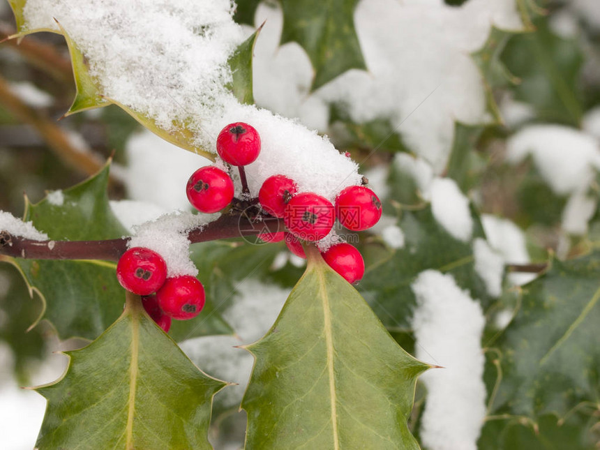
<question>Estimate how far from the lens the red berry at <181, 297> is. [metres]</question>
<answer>around 0.138 metres</answer>
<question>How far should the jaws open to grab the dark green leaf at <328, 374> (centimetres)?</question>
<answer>around 3.5 centimetres</answer>
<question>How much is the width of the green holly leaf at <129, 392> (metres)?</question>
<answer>around 0.031 metres</answer>
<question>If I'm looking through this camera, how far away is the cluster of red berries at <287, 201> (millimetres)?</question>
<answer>around 135 millimetres</answer>
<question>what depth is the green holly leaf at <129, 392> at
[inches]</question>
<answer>around 5.5 inches</answer>
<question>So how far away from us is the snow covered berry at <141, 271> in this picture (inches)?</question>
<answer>around 5.3 inches</answer>
